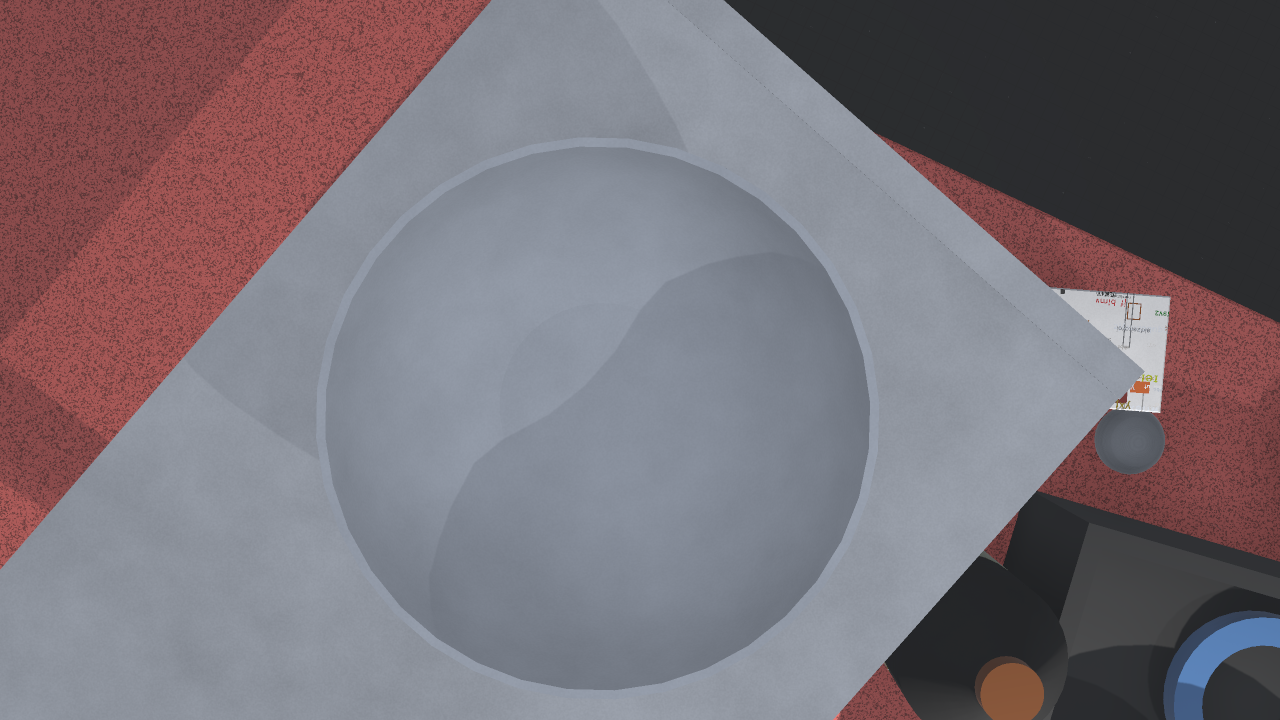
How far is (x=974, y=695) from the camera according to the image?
89.4cm

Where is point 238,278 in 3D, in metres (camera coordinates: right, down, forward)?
(-0.255, -0.052, 1.179)

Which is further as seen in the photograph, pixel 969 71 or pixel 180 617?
pixel 969 71

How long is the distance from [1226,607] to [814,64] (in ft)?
2.99

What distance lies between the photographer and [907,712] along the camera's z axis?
1.19 meters

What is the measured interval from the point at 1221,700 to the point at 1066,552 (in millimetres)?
223

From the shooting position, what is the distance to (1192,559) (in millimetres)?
1013

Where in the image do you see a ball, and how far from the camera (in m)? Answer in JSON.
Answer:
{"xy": [1129, 441], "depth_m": 1.138}

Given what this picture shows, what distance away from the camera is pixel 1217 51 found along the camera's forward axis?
76.24 inches

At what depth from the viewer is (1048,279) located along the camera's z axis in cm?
117.6

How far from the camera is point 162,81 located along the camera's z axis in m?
1.17

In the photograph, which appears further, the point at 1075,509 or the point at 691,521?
the point at 1075,509

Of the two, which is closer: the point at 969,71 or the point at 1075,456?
the point at 1075,456

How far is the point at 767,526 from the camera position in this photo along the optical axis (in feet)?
2.13

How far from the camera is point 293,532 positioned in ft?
2.23

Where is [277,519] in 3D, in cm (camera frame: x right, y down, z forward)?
(-13.3, 5.8, 67.9)

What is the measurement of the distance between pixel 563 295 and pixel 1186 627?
665mm

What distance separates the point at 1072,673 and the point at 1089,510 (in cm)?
12.0
